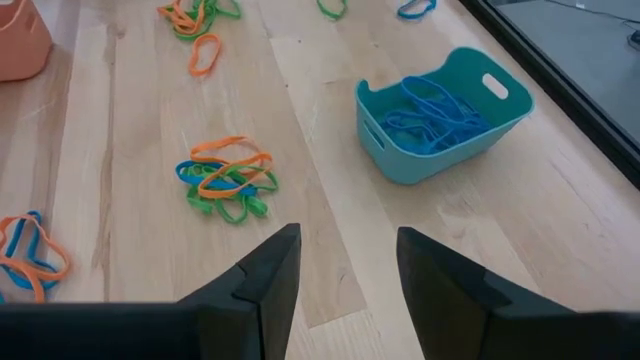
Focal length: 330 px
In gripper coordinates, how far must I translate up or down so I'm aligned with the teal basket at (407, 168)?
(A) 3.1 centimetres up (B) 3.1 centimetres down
B
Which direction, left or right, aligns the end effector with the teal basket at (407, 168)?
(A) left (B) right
B
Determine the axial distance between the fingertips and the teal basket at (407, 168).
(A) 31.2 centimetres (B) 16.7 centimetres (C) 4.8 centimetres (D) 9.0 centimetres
B
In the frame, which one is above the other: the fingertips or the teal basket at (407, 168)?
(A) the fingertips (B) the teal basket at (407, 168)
B
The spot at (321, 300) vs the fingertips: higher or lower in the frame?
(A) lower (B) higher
A
